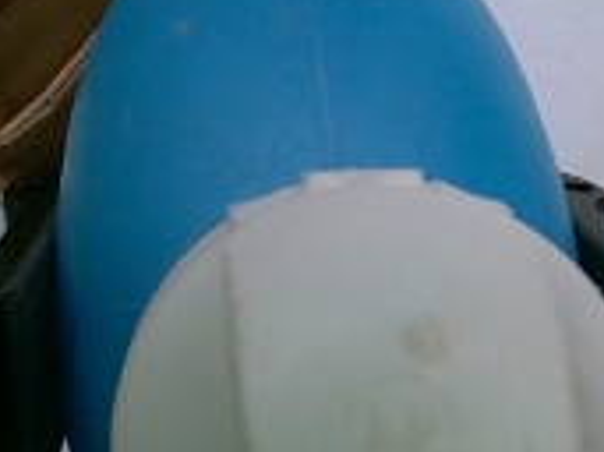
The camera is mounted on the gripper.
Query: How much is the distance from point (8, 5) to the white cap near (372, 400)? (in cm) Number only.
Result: 35.2
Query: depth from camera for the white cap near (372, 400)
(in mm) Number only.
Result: 57
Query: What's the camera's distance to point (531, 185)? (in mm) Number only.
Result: 90
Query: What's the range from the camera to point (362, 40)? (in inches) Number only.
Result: 3.5
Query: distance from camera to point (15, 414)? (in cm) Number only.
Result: 8.1
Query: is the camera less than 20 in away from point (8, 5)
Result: yep
